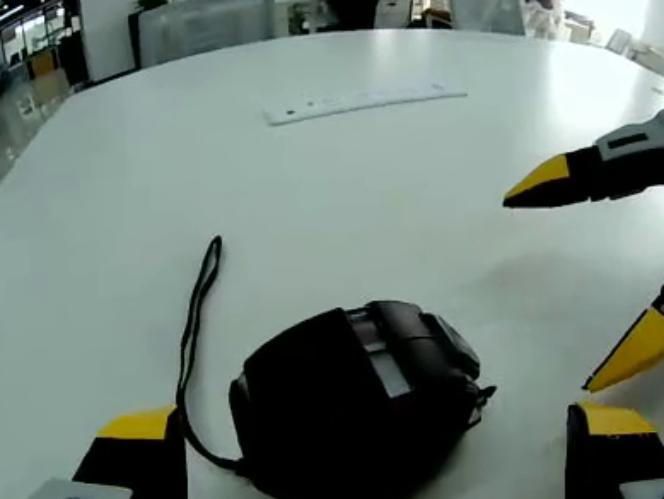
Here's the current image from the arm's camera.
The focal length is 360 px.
Of the two, the point at (151, 287) and the point at (553, 72), the one nearest the camera is the point at (151, 287).
The camera sees the point at (637, 36) at a depth of 291.5 centimeters.
Between the point at (610, 233) and the point at (629, 340), the one that comes first in depth is the point at (629, 340).
From the camera's viewpoint, the closer of the point at (238, 258) and the point at (297, 5) is the point at (238, 258).
